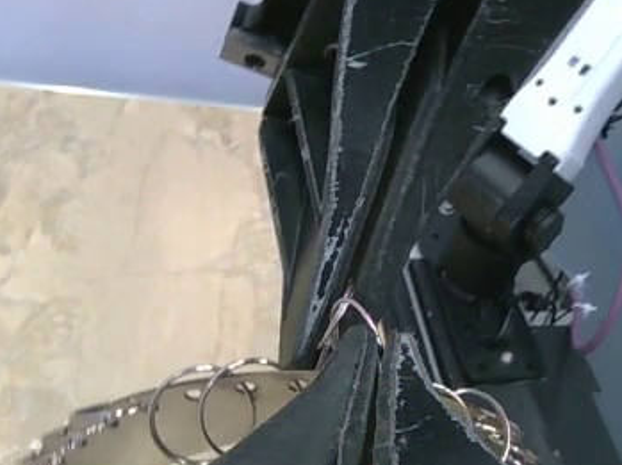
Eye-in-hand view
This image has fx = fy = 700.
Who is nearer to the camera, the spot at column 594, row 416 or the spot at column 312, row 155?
the spot at column 312, row 155
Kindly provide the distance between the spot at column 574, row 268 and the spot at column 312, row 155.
The distance is about 505 mm.
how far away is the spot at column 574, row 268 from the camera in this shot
Roughly 617 mm.
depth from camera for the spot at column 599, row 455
It's about 471 mm away.
